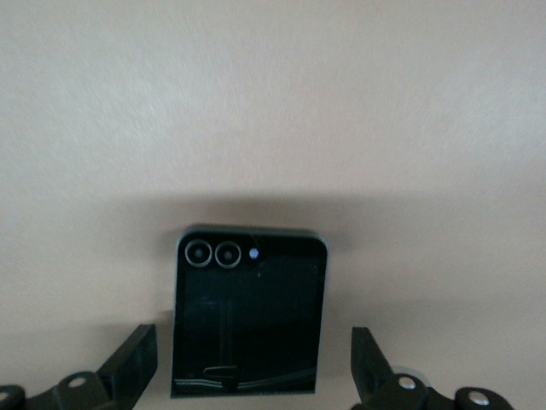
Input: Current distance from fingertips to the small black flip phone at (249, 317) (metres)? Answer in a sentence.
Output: From the end effector fingertips to the small black flip phone at (249, 317) it is 0.009 m.
